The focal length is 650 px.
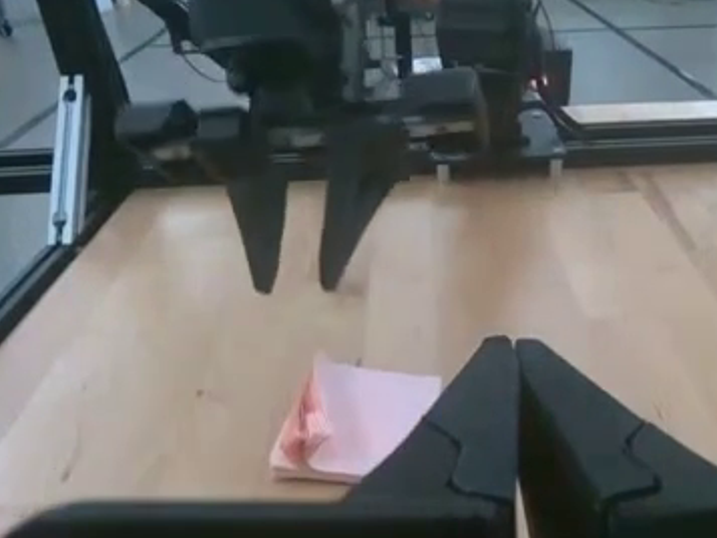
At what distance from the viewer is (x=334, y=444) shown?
0.322 meters

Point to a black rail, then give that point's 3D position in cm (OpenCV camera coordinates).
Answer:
[61,9], at (-24.2, -21.6, 57.8)

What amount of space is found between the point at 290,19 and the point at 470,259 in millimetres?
252

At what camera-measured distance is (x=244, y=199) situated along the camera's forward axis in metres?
0.323

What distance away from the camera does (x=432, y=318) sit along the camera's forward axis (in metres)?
0.423

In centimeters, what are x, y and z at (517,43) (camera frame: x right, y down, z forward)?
(13.5, -19.2, 53.8)

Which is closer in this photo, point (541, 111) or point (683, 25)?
point (541, 111)

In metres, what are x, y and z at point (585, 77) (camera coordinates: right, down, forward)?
(1.190, -1.005, 3.265)

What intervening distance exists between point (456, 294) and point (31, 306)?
0.303 meters

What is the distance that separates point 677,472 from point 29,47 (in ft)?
16.758

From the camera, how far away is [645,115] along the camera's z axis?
0.693 m

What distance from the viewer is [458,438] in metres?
0.069

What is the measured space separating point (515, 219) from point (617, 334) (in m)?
0.165

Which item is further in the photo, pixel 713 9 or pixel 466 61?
pixel 713 9

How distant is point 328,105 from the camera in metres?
0.316

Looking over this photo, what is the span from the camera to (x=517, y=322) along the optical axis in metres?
0.409

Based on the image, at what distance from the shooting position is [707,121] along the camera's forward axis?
0.639 m

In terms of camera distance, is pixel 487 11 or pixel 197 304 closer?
pixel 197 304
